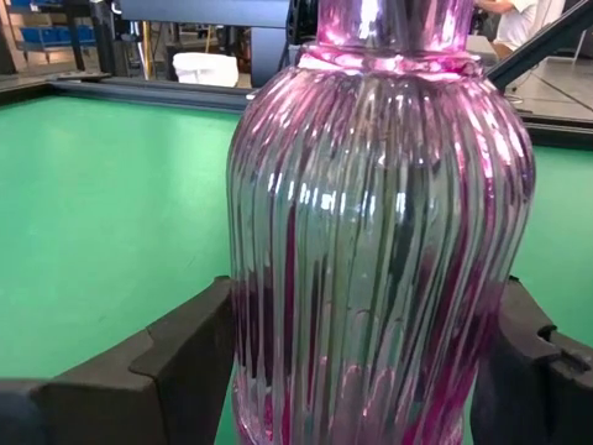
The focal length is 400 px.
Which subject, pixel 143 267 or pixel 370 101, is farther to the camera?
pixel 143 267

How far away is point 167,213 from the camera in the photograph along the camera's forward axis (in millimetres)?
245

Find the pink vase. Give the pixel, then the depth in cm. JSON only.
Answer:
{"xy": [374, 235], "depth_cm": 6.7}

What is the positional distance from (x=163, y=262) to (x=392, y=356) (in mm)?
146

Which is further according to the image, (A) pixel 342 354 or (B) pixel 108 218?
(B) pixel 108 218

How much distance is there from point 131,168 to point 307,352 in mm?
271

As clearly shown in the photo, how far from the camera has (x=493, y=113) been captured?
0.237 ft

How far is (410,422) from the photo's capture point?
0.279ft

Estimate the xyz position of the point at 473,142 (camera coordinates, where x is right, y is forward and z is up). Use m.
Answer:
(0.030, 0.068, 0.014)

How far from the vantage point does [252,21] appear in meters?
0.73

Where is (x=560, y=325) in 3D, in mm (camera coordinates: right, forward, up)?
(111, 166, -43)

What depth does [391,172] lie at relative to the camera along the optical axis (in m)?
0.07

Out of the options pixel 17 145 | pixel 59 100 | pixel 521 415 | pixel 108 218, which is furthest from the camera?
pixel 59 100

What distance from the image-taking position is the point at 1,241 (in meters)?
0.21

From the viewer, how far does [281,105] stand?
77 mm

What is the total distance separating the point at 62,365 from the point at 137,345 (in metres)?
0.09

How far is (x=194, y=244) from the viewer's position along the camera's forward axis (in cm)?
21.3

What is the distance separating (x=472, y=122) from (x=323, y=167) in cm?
2.7
